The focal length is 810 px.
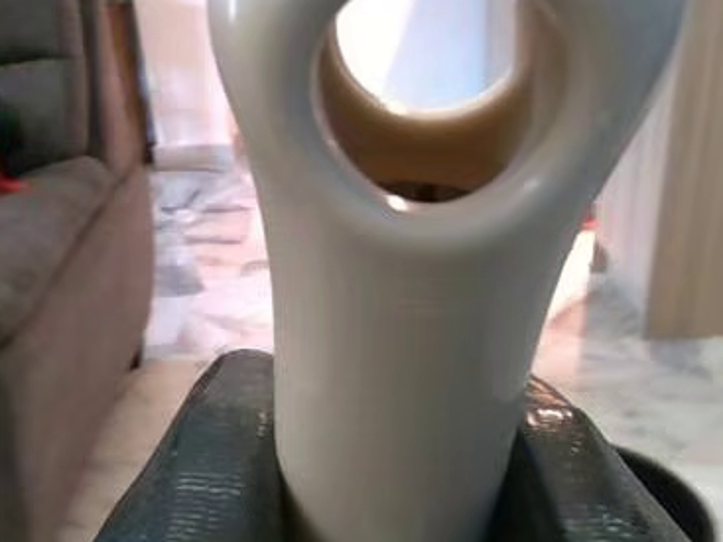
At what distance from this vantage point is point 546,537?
61 mm

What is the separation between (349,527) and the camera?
6.7cm

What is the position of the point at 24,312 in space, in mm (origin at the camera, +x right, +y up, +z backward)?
(-392, -48, -908)

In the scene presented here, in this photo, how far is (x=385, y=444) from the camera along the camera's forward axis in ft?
0.203

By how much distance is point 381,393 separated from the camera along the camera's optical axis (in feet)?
0.198

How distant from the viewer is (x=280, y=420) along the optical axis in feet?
0.222

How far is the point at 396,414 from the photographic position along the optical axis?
61mm

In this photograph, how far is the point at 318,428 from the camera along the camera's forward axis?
0.063 m

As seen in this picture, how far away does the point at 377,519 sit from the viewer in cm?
6.6

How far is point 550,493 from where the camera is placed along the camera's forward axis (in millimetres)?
64
